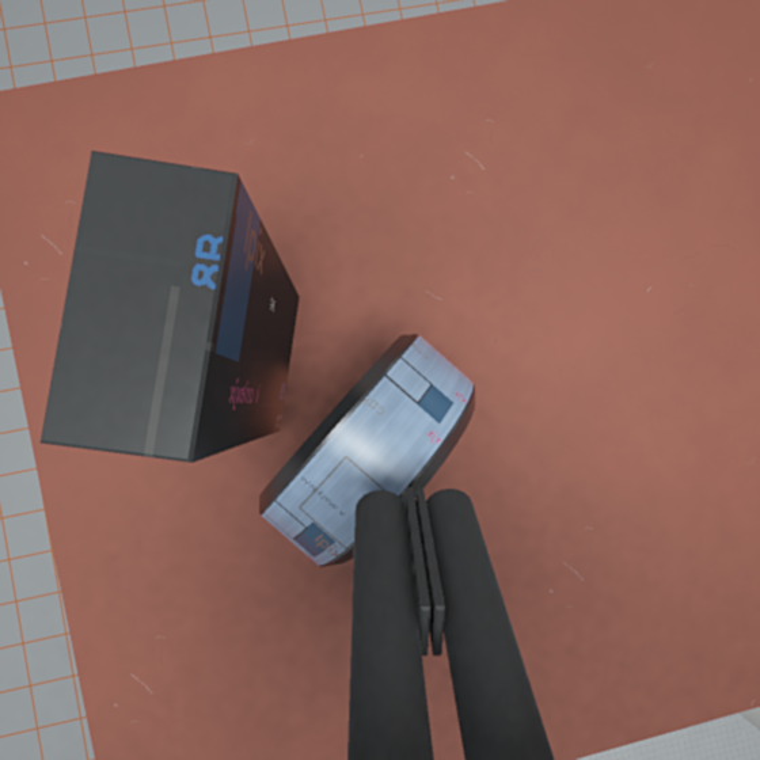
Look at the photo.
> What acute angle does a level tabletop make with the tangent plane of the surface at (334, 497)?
23 degrees
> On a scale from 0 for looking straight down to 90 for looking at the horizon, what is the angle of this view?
4 degrees
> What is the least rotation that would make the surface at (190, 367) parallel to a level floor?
0 degrees
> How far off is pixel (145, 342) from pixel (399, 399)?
69mm
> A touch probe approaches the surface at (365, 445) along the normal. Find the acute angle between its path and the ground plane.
87 degrees
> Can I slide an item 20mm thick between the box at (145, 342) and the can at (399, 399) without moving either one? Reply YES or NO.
NO
